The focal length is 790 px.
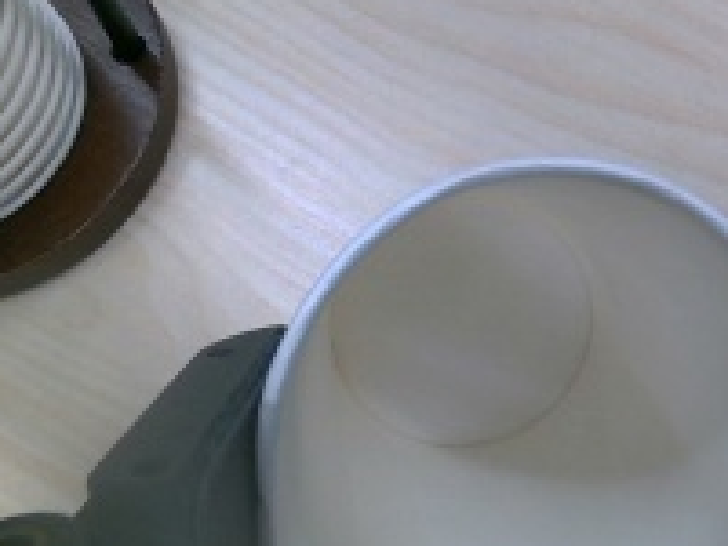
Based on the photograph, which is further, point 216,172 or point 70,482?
point 216,172

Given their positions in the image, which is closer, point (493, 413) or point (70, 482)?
point (493, 413)

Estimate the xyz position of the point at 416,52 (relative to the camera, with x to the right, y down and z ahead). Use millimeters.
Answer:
(15, -58, 213)

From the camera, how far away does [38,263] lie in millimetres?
197

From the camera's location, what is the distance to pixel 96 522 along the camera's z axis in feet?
0.223

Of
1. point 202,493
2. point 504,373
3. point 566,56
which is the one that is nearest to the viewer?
point 202,493

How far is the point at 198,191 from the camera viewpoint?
0.681 ft

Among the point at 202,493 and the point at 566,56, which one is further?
the point at 566,56

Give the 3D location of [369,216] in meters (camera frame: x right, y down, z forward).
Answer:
(0.002, -0.014, 0.200)

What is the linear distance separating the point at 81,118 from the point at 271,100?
1.79 inches

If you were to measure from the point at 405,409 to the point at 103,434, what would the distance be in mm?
76

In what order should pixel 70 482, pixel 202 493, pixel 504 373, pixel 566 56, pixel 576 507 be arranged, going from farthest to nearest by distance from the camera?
pixel 566 56
pixel 70 482
pixel 504 373
pixel 576 507
pixel 202 493

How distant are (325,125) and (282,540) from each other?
14.1 centimetres

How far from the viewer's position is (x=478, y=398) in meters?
0.157

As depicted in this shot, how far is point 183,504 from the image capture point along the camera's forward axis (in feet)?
0.221

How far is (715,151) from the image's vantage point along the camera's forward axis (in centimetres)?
19.6

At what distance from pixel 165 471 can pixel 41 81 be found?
0.140 meters

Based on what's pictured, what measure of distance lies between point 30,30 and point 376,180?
8.1 cm

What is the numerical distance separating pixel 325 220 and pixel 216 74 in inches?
1.99

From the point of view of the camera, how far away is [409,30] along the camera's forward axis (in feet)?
0.707

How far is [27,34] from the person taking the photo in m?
0.179

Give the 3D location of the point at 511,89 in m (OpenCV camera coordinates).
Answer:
(0.039, -0.048, 0.207)

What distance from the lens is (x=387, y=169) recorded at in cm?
20.3
